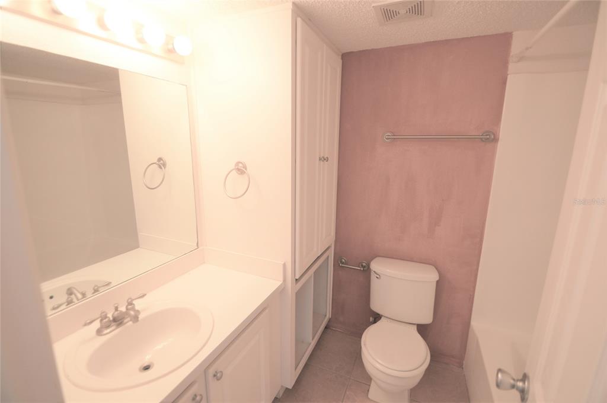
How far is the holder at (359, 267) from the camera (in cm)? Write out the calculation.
Opposite edges: (337, 261), (369, 267)
Physical size ≈ 25.2 cm
Apparent size = sqrt((369 - 337)^2 + (267 - 261)^2) = 33 px
Focal length ≈ 250 px
Depth = focal length * physical size / apparent size = 250 * 25.2 / 33 = 190.9 cm
